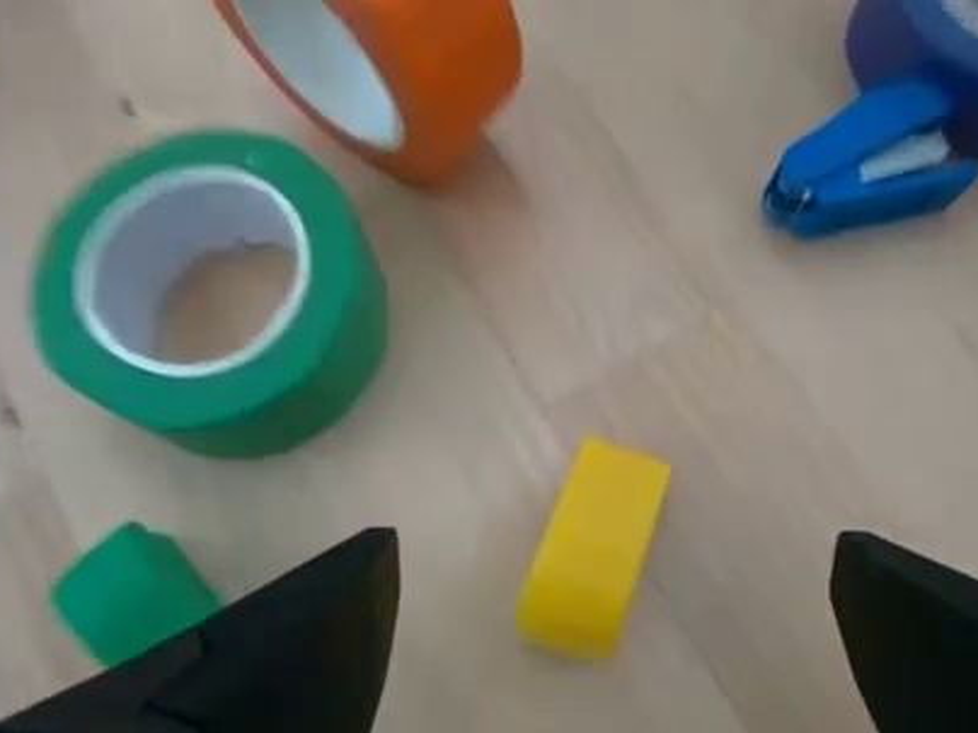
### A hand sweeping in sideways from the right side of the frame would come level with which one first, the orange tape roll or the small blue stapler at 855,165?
The small blue stapler

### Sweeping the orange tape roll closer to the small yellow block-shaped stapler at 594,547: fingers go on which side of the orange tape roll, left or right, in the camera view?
Left

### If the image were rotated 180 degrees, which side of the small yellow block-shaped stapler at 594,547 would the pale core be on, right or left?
Right

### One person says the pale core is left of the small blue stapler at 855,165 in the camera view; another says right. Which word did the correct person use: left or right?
Left

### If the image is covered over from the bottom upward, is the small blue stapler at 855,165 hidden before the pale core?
No

